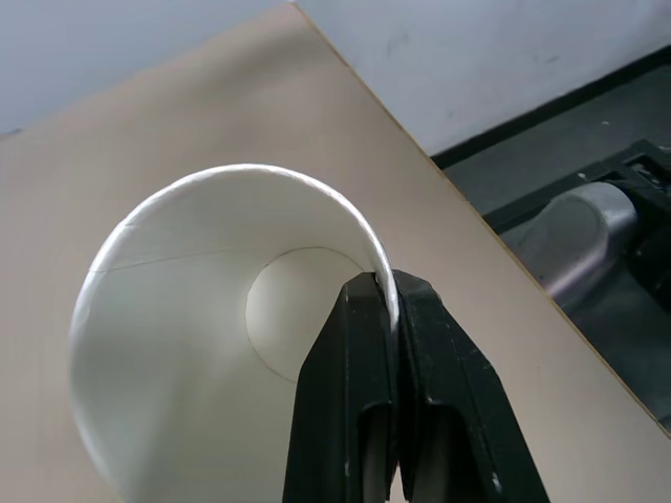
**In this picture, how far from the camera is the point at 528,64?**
97.0 cm.

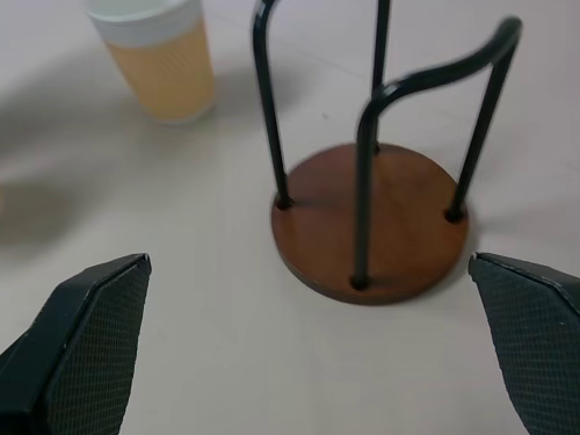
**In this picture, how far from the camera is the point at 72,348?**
6.1 cm.

